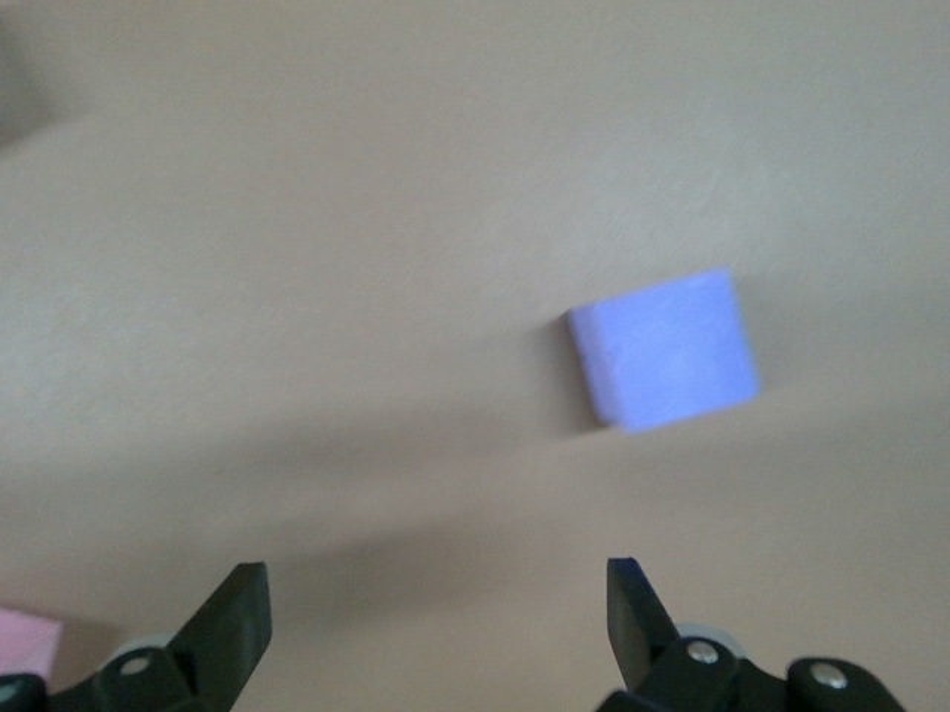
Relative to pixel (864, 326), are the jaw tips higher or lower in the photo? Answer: lower
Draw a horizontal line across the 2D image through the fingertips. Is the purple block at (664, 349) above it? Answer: yes
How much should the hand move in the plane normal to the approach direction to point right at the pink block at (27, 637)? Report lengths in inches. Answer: left: 9.0 inches, then down: 4.1 inches
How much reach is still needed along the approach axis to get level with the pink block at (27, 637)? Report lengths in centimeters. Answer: about 13.2 centimeters
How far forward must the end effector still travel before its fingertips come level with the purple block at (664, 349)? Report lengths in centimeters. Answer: about 8.1 centimeters
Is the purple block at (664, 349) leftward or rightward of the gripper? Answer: right
